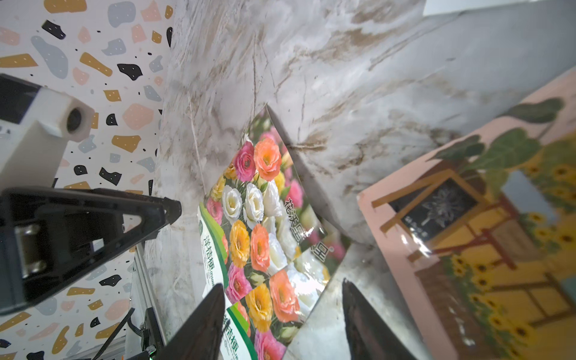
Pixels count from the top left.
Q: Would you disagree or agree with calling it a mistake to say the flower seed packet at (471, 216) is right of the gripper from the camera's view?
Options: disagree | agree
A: disagree
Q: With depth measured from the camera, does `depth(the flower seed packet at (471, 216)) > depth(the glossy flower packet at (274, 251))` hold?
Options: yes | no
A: no
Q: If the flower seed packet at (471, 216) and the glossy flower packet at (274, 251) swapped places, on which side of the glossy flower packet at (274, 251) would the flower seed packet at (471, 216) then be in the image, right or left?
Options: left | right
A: left
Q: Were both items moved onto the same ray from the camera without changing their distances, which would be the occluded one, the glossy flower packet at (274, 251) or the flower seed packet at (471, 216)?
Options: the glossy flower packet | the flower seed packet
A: the glossy flower packet
